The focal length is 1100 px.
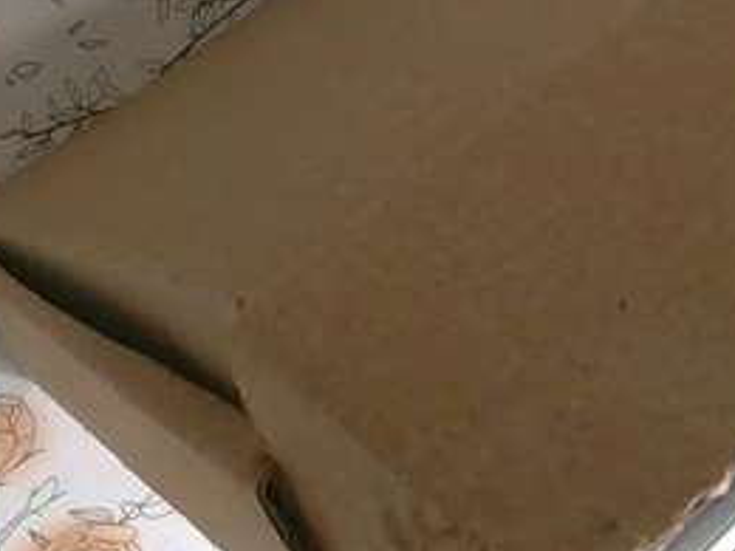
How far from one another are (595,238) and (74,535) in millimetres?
183

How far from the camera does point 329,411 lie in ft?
0.274

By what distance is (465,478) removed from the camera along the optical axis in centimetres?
7.8

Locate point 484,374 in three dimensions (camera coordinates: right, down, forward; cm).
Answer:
(0.9, 0.7, 8.3)

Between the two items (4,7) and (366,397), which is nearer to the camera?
(366,397)

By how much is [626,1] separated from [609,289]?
3.8 cm

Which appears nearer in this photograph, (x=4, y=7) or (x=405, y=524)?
(x=405, y=524)

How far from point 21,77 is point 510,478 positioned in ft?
0.552

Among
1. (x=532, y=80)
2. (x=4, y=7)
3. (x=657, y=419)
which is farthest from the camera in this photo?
(x=4, y=7)

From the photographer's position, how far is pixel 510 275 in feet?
0.289

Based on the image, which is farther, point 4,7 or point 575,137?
point 4,7

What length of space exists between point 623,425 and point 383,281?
2.3cm

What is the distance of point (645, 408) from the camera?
0.258 ft

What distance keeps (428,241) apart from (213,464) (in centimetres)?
3.2

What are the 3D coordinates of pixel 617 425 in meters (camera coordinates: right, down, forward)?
(0.018, 0.011, 0.078)

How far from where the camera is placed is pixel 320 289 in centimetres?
9.1

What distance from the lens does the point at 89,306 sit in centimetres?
13.9

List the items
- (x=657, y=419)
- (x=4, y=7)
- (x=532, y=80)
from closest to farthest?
1. (x=657, y=419)
2. (x=532, y=80)
3. (x=4, y=7)

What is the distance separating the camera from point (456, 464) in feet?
0.259

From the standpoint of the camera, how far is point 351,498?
90 millimetres

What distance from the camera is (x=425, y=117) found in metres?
0.110

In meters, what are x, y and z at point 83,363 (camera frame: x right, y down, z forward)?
(-0.034, 0.011, 0.135)
